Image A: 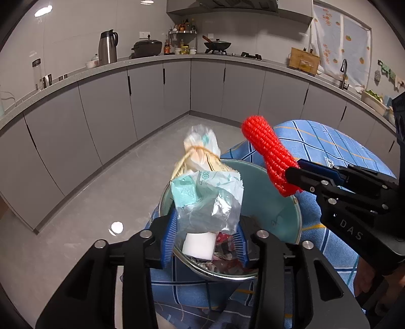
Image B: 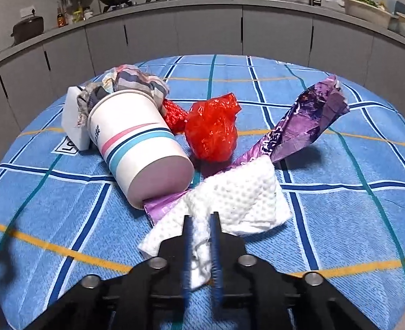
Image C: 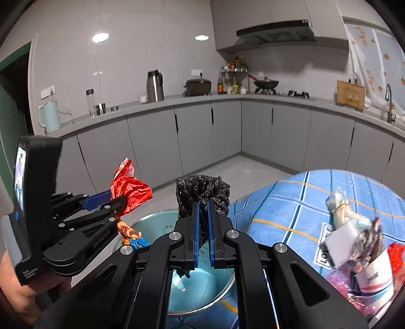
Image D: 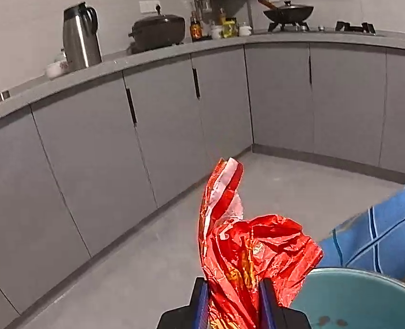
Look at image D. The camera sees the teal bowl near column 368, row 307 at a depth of 0.225 m.
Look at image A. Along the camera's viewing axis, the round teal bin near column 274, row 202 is 0.270 m out.
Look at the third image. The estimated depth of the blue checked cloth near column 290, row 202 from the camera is 0.275 m.
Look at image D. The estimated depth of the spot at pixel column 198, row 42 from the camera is 1.345 m.
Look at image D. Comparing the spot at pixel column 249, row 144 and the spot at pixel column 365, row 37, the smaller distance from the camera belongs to the spot at pixel column 365, row 37.
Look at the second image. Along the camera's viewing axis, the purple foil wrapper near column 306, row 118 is 0.153 m out.
